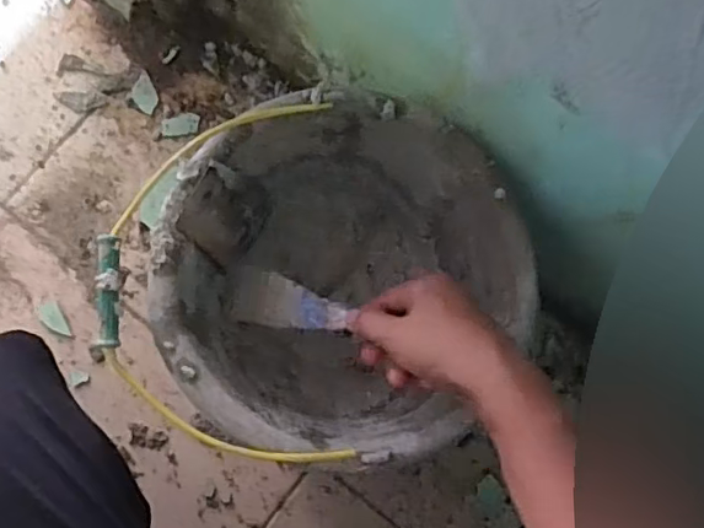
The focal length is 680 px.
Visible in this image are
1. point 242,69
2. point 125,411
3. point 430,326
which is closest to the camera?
point 430,326

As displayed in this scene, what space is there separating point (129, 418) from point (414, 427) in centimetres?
29.6

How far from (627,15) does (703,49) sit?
4.0cm

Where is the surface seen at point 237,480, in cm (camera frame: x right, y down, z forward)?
(-11.4, 21.6, 67.5)

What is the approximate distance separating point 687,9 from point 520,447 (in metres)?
0.241

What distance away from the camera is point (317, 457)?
0.490 meters

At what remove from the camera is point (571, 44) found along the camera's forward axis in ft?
1.327

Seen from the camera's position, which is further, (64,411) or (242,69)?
(242,69)

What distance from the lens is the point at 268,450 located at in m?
0.478

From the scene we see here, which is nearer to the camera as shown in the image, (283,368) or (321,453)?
(321,453)

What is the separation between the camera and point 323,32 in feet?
1.934

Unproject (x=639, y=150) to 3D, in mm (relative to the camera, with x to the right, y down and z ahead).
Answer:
(181, -72, 444)

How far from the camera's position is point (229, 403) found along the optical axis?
1.573 feet

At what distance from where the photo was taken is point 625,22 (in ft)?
1.194

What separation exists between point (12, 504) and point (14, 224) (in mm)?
321

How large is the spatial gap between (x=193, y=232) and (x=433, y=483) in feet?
1.255

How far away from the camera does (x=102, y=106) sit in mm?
683

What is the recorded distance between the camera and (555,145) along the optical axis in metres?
0.506

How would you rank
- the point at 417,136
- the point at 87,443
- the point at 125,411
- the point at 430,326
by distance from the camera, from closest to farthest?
the point at 430,326, the point at 87,443, the point at 417,136, the point at 125,411

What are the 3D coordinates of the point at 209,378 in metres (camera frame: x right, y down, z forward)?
(-0.102, 0.082, 0.484)

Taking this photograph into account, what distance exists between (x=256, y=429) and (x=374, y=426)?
0.374 feet

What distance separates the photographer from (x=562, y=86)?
1.460 ft
